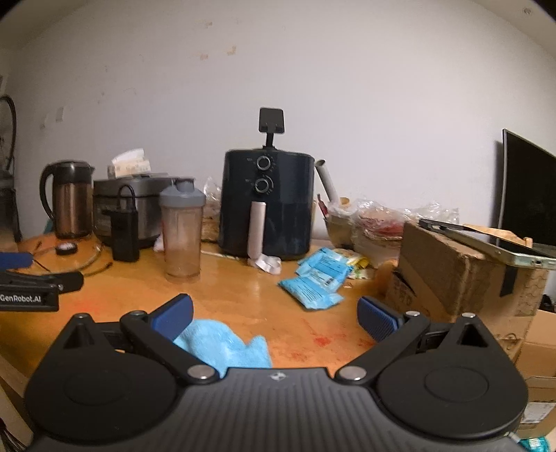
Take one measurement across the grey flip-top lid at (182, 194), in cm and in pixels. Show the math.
Actual size ≈ 5.8 cm
Endpoints: (181, 177), (183, 208)
Size in the image = √((183 - 181)² + (208 - 177)²) = 31 px
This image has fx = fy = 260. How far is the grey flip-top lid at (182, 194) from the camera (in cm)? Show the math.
Depth = focal length · actual size / size in the image = 260 · 5.8 / 31 = 48.6 cm
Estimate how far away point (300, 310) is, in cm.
43.2
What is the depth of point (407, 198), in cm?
106.3
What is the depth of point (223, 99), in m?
1.052
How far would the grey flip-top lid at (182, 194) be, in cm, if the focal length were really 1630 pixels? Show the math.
Depth = focal length · actual size / size in the image = 1630 · 5.8 / 31 = 305.0 cm
